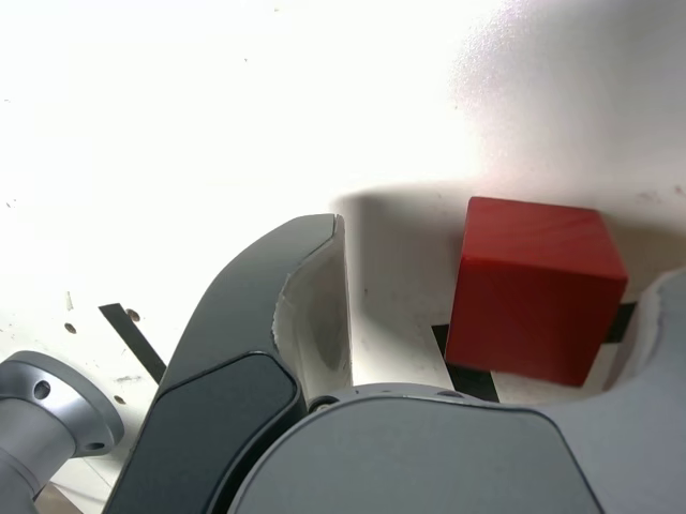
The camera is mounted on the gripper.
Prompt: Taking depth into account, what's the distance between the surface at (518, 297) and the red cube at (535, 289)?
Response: 0.5 cm

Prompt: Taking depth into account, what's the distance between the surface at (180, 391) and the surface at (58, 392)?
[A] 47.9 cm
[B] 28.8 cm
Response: B

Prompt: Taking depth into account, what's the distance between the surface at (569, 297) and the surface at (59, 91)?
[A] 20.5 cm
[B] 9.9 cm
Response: A

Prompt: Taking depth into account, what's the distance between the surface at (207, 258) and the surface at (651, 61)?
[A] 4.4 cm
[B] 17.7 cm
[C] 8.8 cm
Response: B

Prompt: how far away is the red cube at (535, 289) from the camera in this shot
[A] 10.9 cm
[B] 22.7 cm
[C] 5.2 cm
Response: A

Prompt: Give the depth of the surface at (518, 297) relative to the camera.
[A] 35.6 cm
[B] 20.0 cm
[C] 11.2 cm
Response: C

